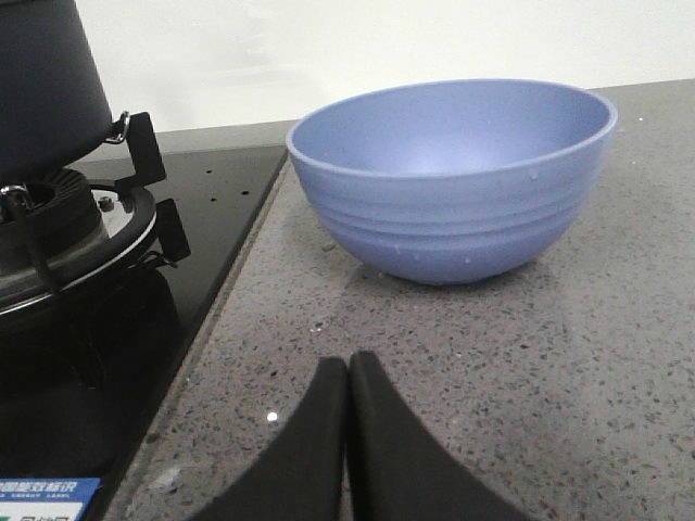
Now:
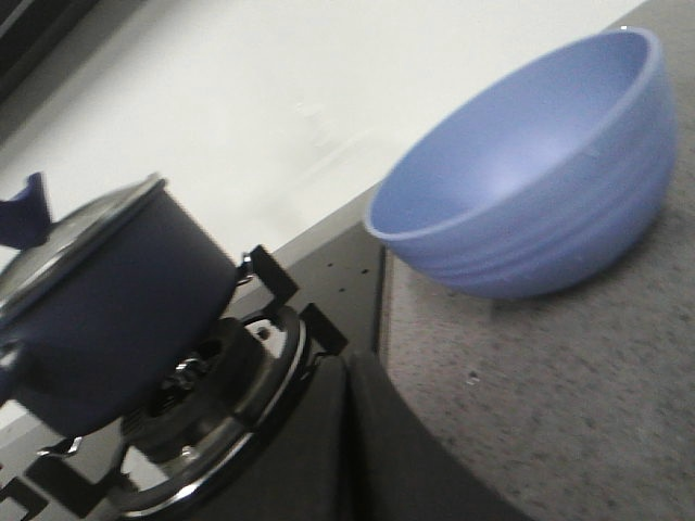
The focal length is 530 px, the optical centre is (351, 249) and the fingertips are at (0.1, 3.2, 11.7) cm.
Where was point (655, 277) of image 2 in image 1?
[512, 306]
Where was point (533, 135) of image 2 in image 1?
[463, 144]
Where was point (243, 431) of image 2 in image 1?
[46, 289]
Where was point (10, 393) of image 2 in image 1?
out of view
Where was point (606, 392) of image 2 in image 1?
[435, 381]
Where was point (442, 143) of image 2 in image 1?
[383, 107]
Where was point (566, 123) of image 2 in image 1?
[496, 148]
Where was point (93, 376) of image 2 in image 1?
out of view
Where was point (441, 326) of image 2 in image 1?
[304, 272]
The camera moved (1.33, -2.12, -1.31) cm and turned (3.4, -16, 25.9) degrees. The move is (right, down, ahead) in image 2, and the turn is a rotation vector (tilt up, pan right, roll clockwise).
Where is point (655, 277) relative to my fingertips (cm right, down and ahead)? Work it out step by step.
In image 1: (512, 306)
Lens distortion: small
With the camera's turn undone = (512, 306) rotated by (-3.4, 16, -25.9) degrees = (708, 224)
Shift in x = 708 - 655 = 53 px
Pixels from centre = 708 - 351 = 357 px
Depth = (focal length * move right - pixels from centre * move ahead) / shift = (530 * 1.33 - 357 * (-1.31)) / 53 = (704.9 - (-467.67)) / 53 = 1172.57 / 53 = 22.1 cm
Right of the camera ≈ 12.5 cm
Down from the camera ≈ 1.2 cm
From the fingertips = (right, down, depth) - fingertips = (12.5, 1.2, 22.1) - (0.1, 3.2, 11.7) = (12.4, -2.0, 10.4) cm
Between the fingers? no
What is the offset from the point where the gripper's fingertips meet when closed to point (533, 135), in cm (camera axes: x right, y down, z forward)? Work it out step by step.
In image 1: (463, 144)
Lens distortion: small
With the camera's turn undone = (463, 144) rotated by (-3.4, 16, -25.9) degrees = (566, 92)
Shift in y = 92 - 135 = -43 px
Pixels from centre = 92 - 249 = -157 px
Depth = (focal length * move down - pixels from centre * move ahead) / shift = (530 * (-2.12) - (-157) * (-1.31)) / (-43) = (-1123.6 - 205.67) / (-43) = -1329.27 / (-43) = 30.9 cm
Right of the camera = (x - centre x) * depth / focal length = (533 - 351) * 30.9 / 530 = 10.6 cm
Down from the camera = (y - centre y) * depth / focal length = (135 - 249) * 30.9 / 530 = -6.6 cm
From the fingertips = (right, down, depth) - fingertips = (10.6, -6.6, 30.9) - (0.1, 3.2, 11.7) = (10.5, -9.8, 19.2) cm
Between the fingers? no
